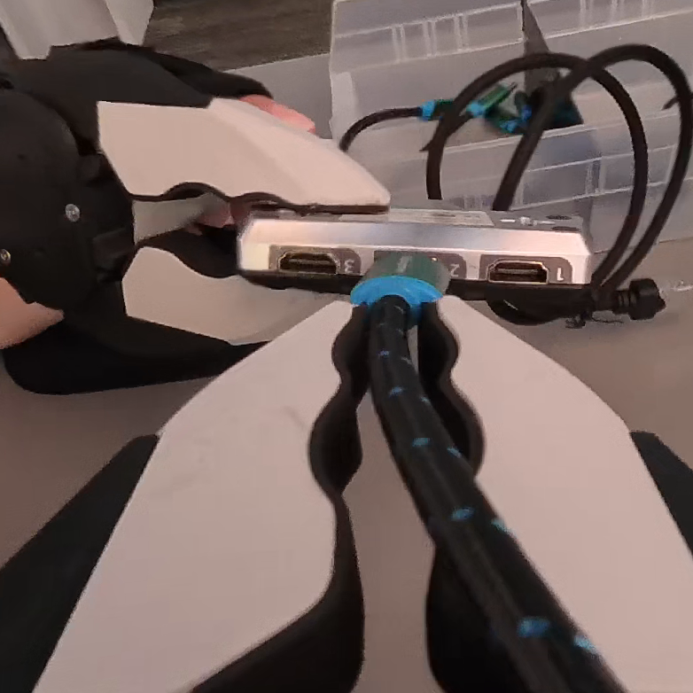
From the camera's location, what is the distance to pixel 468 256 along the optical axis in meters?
0.173

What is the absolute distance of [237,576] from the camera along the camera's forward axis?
7.6 cm

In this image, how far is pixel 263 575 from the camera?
0.076 m

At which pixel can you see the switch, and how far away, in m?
[421,243], 0.175 m

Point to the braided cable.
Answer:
[476, 514]

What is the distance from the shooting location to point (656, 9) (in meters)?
0.513

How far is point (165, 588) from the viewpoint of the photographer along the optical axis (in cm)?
7.5

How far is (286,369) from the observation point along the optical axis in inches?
4.30
